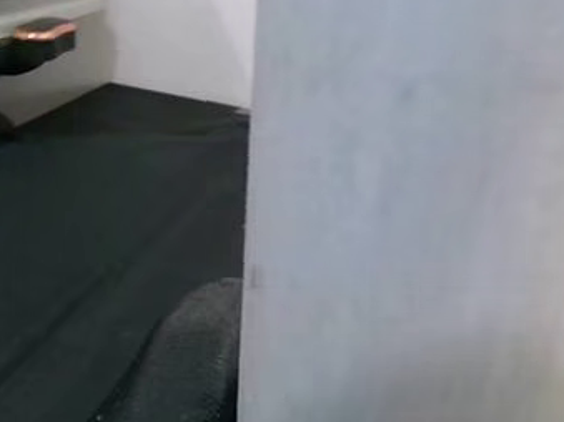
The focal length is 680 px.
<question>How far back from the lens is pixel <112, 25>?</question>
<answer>Somewhere near 70 cm.</answer>
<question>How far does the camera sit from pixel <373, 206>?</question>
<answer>I'd say 5 cm.</answer>
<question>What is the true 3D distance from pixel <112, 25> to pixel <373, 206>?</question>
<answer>I get 69 cm.</answer>
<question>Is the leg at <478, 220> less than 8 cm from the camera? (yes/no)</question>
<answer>yes</answer>
